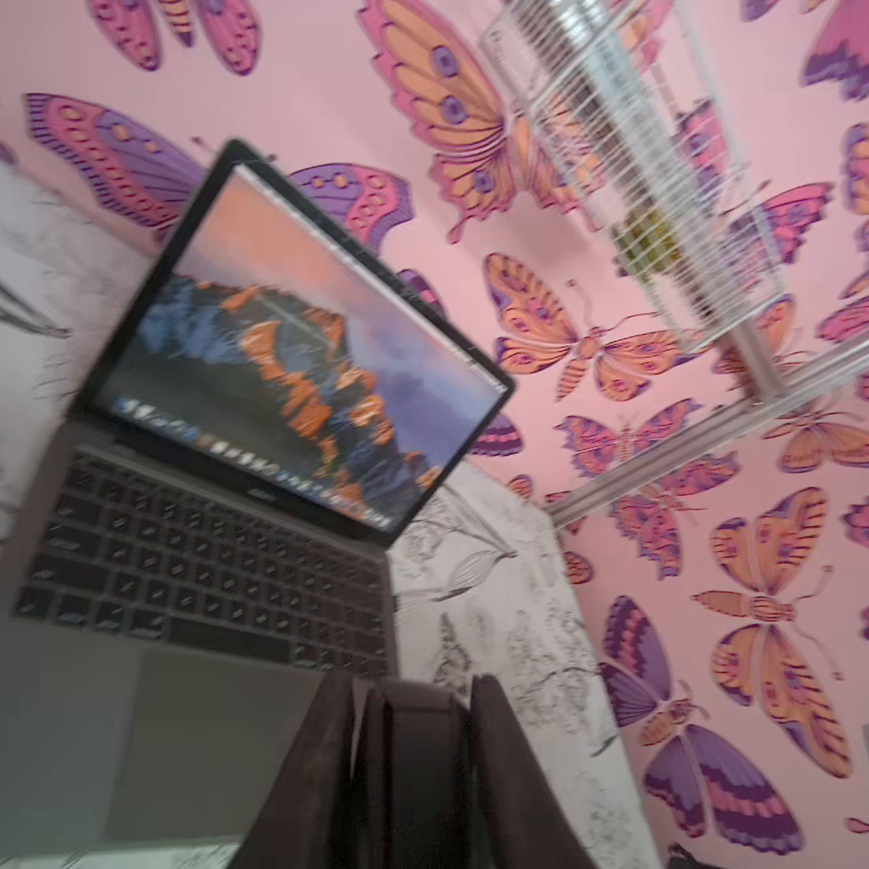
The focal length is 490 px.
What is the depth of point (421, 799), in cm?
6.4
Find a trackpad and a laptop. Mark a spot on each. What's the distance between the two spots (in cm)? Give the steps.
Trackpad: at (216, 713), depth ≈ 30.3 cm
Laptop: at (284, 402), depth ≈ 37.7 cm
Gap in the image plane ≈ 18.5 cm
Depth gap = 37.7 - 30.3 = 7.4 cm
Straight-line distance = √(gap in the image plane² + depth gap²) = √(18.5² + 7.4²) = 19.9 cm
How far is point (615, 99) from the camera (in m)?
0.42
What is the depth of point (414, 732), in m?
0.07
